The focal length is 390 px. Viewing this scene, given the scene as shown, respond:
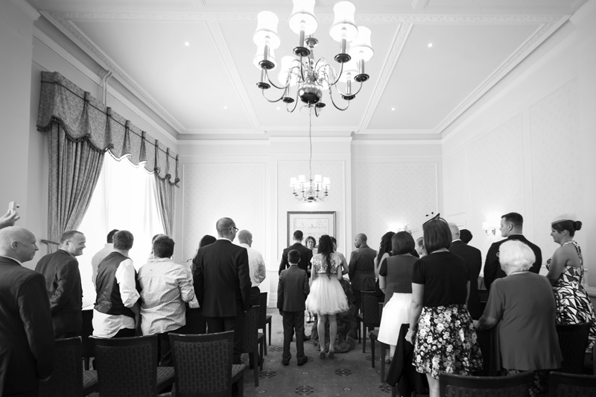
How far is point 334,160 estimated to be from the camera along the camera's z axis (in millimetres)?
9461

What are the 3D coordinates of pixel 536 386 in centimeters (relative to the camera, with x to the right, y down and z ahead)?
(156, 122, 254)

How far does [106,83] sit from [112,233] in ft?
8.47

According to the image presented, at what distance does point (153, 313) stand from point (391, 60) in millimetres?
4680

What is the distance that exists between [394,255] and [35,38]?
4.68m

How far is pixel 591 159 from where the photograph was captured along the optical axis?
4.20 m

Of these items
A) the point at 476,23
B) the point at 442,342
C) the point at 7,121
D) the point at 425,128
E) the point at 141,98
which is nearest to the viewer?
the point at 442,342

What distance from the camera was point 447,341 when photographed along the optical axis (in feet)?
8.08

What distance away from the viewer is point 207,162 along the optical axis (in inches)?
383

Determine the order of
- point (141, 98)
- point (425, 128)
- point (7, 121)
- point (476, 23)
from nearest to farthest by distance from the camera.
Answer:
point (7, 121) → point (476, 23) → point (141, 98) → point (425, 128)

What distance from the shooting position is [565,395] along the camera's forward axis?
6.24 feet

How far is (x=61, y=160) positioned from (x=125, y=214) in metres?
2.47

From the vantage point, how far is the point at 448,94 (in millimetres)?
7156

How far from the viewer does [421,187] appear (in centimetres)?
962

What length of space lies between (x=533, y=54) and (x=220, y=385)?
5.85 m

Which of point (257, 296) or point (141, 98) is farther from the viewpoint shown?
point (141, 98)

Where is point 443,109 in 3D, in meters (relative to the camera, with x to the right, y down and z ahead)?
(3.00, -1.83, 8.00)

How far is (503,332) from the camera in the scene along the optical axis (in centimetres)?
245

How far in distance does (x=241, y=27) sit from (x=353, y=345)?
450 cm

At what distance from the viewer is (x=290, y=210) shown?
9320 millimetres

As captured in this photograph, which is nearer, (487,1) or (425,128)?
(487,1)

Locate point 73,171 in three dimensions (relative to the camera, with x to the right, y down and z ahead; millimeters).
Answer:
(-2878, -348, 4980)
